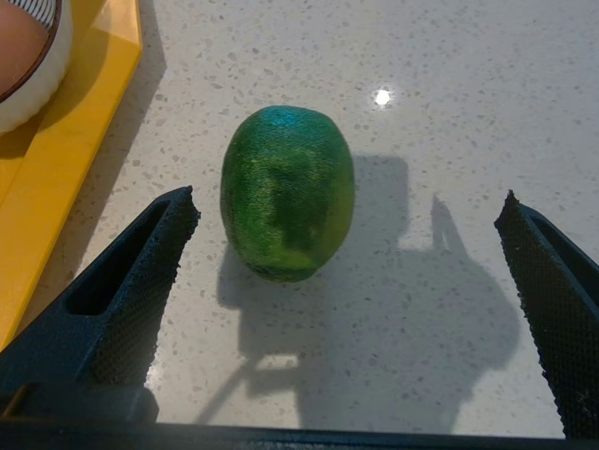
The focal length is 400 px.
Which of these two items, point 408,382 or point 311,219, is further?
point 408,382

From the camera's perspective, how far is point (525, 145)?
263 mm

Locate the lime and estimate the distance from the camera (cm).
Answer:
[286, 193], 17.0 cm

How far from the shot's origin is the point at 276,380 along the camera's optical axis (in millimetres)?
215

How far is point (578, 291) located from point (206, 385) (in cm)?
17.9

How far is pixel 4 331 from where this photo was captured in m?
0.17

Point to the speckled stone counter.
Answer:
(469, 94)

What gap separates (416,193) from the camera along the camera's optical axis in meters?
0.24

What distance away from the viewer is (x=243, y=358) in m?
0.21

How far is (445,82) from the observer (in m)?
0.26

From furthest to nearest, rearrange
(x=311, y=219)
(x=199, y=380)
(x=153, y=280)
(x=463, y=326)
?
1. (x=463, y=326)
2. (x=199, y=380)
3. (x=311, y=219)
4. (x=153, y=280)

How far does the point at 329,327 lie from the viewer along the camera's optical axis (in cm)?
22.4

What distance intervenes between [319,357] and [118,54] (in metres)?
0.18

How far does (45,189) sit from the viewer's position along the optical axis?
0.18 metres

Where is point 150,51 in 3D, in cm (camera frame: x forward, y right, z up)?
(22.7, -8.3, 9.7)

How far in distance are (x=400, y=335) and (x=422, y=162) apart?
0.346 feet

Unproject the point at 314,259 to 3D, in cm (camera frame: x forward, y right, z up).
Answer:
(18.0, 0.7, -1.5)

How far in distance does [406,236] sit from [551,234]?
138 mm

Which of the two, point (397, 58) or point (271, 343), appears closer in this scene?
point (271, 343)
